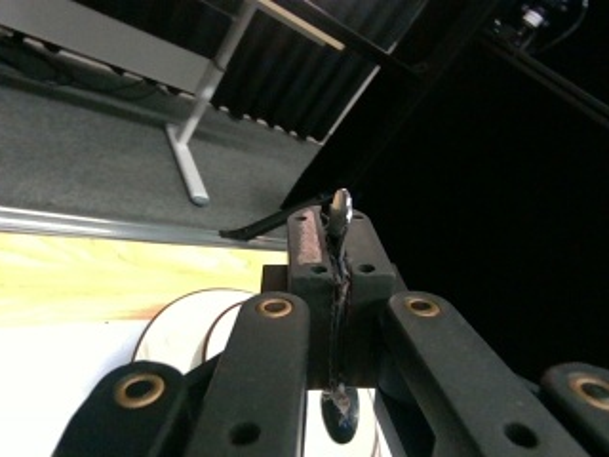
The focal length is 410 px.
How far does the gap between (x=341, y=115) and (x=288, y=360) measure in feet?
8.831

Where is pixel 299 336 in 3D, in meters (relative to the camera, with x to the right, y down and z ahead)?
(-0.001, 0.017, 0.067)

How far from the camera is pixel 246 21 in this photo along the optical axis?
4.822 feet

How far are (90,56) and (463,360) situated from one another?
1685 millimetres

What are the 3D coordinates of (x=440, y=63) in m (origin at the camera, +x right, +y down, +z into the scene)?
(0.402, -0.488, 1.241)

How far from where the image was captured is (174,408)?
5.3 cm

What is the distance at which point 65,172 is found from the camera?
1.288m

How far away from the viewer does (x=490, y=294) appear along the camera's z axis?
3.659ft

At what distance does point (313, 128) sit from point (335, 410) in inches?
103.42

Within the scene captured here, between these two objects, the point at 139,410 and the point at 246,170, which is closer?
the point at 139,410

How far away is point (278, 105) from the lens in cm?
240.2

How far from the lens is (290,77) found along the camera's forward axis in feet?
7.519

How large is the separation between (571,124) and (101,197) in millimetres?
1353

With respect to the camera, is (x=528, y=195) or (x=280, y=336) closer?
(x=280, y=336)

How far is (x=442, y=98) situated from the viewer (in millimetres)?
1304

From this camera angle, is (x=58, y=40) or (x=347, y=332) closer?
(x=347, y=332)

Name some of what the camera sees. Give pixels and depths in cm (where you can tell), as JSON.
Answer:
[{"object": "saucer", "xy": [177, 328], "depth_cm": 27.3}, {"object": "spoon", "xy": [341, 206]}]

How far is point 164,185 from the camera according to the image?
152.8cm
